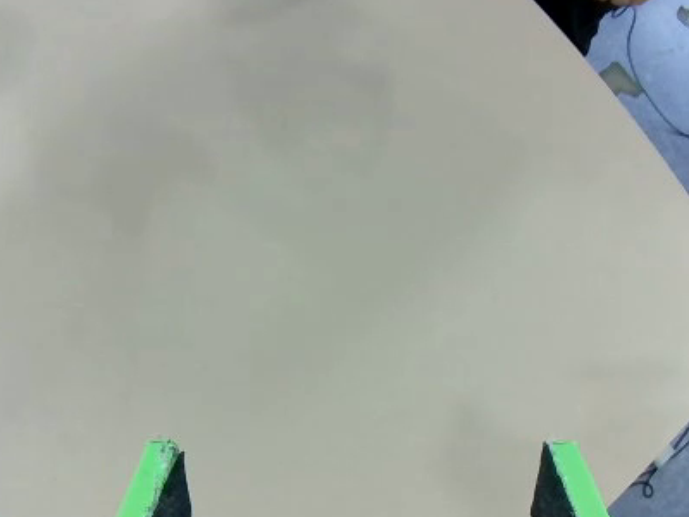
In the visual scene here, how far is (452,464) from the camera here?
0.42m

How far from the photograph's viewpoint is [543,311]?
0.46 meters

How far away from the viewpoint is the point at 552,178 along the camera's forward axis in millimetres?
480

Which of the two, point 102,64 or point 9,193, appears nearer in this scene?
point 9,193

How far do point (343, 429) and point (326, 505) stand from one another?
55 mm

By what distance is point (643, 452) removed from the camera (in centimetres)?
44.2

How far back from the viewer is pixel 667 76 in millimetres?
1645

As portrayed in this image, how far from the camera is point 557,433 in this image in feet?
1.43

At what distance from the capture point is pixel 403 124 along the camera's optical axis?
0.47 metres

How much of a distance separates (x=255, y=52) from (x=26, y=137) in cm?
19.1

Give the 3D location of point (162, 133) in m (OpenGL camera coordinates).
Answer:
(-0.135, 0.095, -0.449)

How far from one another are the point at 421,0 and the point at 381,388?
32.3cm

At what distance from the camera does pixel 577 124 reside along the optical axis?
0.49m

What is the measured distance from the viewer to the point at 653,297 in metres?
0.47

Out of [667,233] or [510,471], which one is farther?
[667,233]

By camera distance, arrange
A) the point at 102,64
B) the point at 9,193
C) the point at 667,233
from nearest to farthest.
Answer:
1. the point at 9,193
2. the point at 102,64
3. the point at 667,233

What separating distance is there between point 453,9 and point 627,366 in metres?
0.33

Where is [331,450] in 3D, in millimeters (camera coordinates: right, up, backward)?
(-9, -132, -415)

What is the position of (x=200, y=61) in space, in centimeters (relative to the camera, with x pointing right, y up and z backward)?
(-11.2, 15.6, -46.6)

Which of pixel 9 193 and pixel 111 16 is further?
pixel 111 16

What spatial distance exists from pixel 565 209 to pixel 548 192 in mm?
20

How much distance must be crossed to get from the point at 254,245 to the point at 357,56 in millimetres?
175

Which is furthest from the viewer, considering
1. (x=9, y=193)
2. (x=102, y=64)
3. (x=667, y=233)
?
(x=667, y=233)
